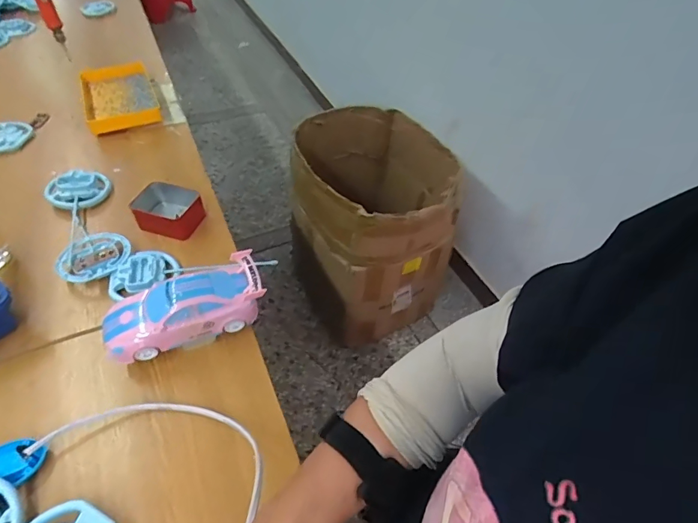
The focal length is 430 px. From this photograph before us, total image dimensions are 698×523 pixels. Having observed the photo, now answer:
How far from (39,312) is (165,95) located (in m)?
0.535

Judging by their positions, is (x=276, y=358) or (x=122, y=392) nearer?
(x=122, y=392)

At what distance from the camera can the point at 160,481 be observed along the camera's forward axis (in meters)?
0.484

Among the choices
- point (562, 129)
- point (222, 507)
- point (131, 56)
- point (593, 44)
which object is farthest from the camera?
point (131, 56)

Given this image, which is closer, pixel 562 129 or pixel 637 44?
pixel 637 44

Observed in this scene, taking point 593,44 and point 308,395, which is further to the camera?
point 308,395

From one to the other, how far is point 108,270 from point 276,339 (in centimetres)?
74.8

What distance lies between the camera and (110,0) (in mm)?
1161

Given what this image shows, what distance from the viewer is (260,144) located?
159.4 cm

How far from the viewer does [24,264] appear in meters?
0.661

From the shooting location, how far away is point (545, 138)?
96.0cm

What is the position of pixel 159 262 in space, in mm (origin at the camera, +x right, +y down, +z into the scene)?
(-284, 1, 645)

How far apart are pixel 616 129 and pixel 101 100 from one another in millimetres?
1108

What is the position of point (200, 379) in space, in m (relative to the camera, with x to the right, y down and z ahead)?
(-0.192, 0.152, 0.554)

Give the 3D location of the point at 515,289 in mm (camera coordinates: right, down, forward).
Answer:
(121, 21, 313)

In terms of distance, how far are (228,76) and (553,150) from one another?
1278mm

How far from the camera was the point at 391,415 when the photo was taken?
0.324 meters

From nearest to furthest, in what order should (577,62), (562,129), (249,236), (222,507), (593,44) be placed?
(222,507)
(593,44)
(577,62)
(562,129)
(249,236)

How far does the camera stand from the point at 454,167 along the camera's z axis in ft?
3.642

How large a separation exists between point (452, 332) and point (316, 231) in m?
0.776

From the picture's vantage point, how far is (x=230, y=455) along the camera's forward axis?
1.614ft

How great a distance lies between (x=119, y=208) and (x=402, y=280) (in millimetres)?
712

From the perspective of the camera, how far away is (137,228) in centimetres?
71.2
